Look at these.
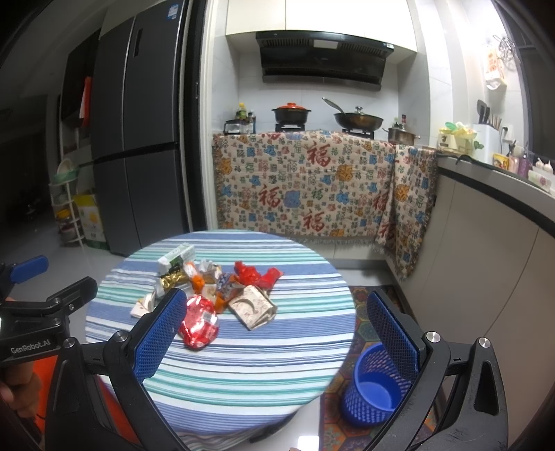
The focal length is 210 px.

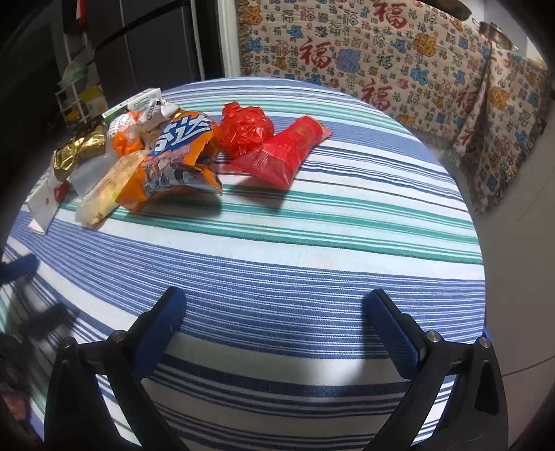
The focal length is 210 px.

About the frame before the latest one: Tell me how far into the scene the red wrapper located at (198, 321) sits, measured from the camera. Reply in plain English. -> The red wrapper located at (198, 321) appears at a camera distance of 32.2 centimetres.
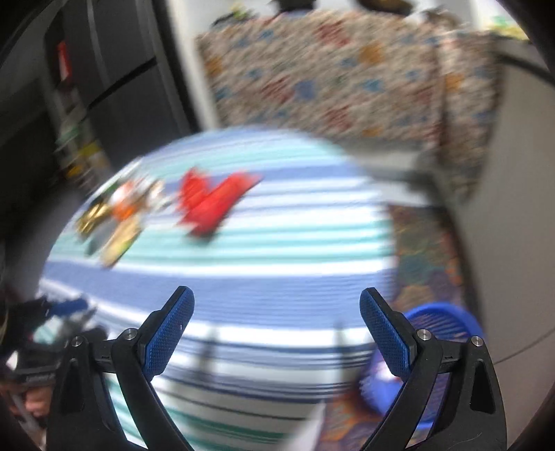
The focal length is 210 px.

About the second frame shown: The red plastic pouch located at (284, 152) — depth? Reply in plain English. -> The red plastic pouch located at (284, 152) has a depth from the camera of 14.4 centimetres.
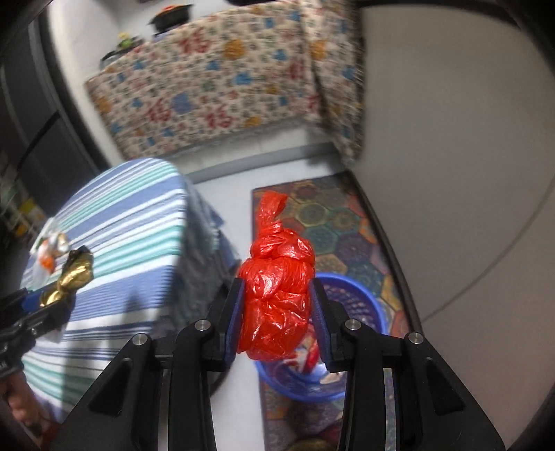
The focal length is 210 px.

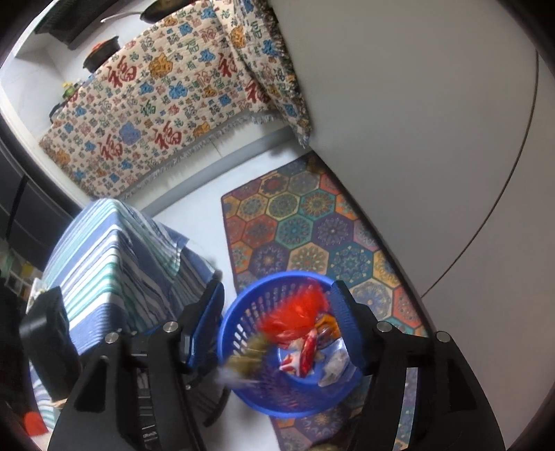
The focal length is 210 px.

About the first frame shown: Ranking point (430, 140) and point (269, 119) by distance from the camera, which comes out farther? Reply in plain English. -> For point (430, 140) versus point (269, 119), the deeper object is point (269, 119).
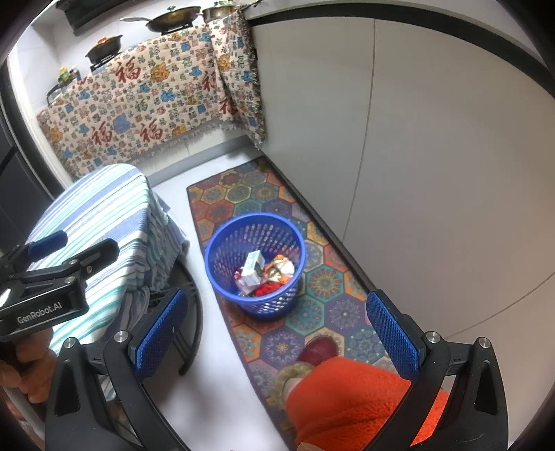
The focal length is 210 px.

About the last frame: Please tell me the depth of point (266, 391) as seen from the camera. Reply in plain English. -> The z-distance from the camera to point (266, 391) is 50.5 centimetres.
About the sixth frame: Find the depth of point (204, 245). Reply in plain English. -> The camera's distance to point (204, 245) comes out to 84.6 centimetres.
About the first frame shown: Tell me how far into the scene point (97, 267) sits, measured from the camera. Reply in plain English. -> The camera sees point (97, 267) at a depth of 127.2 centimetres.
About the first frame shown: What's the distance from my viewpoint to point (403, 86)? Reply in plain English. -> In camera coordinates, point (403, 86) has a depth of 120.3 centimetres.
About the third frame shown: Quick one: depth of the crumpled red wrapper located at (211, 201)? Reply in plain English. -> From the lens, the crumpled red wrapper located at (211, 201) is about 25.1 centimetres away.
